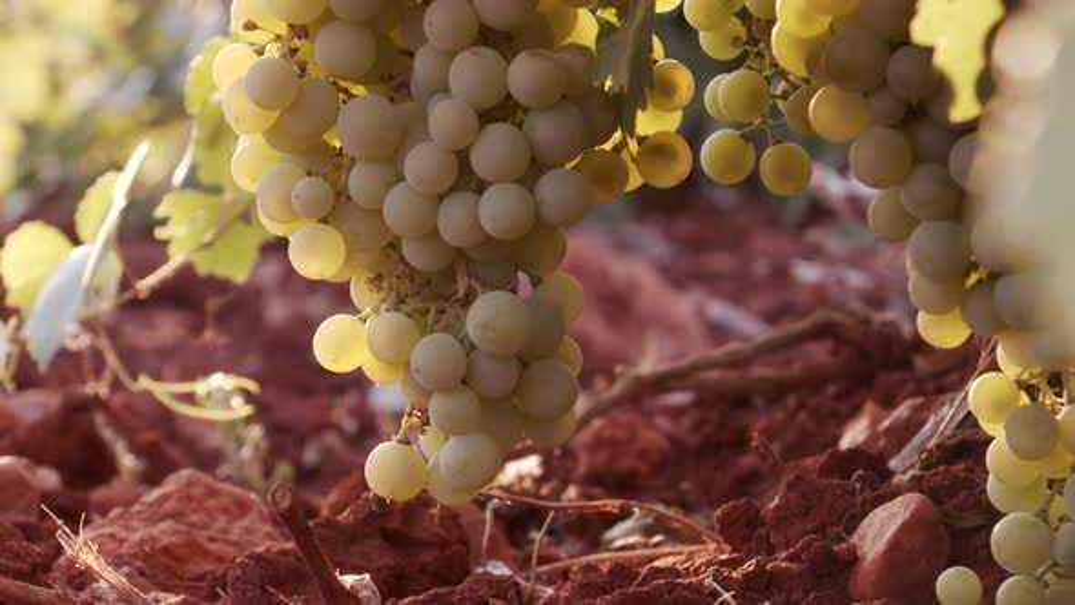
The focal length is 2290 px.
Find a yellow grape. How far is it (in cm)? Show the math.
Pixel: (839, 113)
Edge pixels: (811, 106), (871, 123)
Size in the image = sqrt((871 - 811)**2 + (123 - 106)**2) = 62 px
Real size ~ 1.5 cm
Distance = focal length * real size / size in the image = 2290 * 1.5 / 62 = 55.4 cm
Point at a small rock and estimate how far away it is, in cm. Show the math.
Pixel: (177, 534)
Edge pixels: (53, 567), (266, 512)
Size in the image = sqrt((266 - 53)**2 + (567 - 512)**2) = 220 px
Real size ~ 6.8 cm
Distance = focal length * real size / size in the image = 2290 * 6.8 / 220 = 70.8 cm
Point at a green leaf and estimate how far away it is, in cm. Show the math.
Pixel: (57, 308)
Edge pixels: (35, 361), (82, 246)
Size in the image = sqrt((82 - 35)**2 + (361 - 246)**2) = 124 px
Real size ~ 4.1 cm
Distance = focal length * real size / size in the image = 2290 * 4.1 / 124 = 75.7 cm
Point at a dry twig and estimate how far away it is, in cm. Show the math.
Pixel: (609, 509)
Edge pixels: (481, 492), (718, 536)
Size in the image = sqrt((718 - 481)**2 + (536 - 492)**2) = 241 px
Real size ~ 7.2 cm
Distance = focal length * real size / size in the image = 2290 * 7.2 / 241 = 68.4 cm
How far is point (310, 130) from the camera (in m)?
0.55
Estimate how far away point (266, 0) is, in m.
0.55
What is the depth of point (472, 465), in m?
0.54
